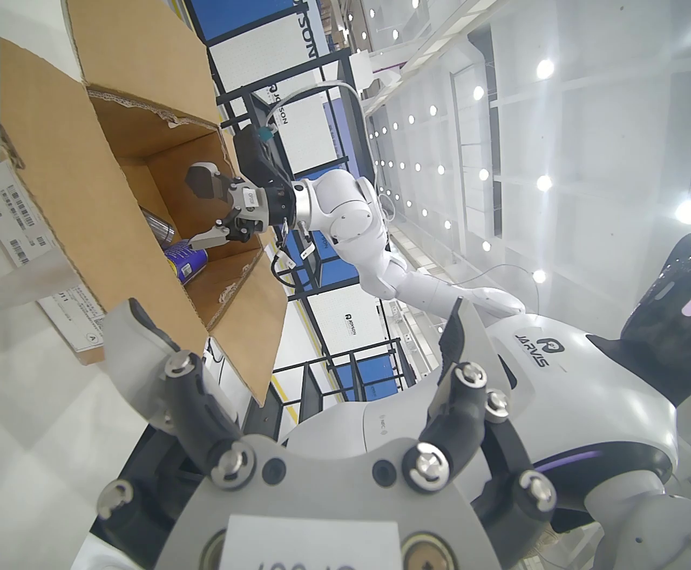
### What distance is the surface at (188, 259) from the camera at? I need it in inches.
It's about 16.3 in away.

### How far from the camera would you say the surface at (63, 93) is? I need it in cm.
Somewhere near 14.4 cm.

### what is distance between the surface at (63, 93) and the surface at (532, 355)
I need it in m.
Around 0.560 m, point to point.

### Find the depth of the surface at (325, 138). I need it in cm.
274.3 cm.

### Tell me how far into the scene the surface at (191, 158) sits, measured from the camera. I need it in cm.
Maybe 45.9 cm.

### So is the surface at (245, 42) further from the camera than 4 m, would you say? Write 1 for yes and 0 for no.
0

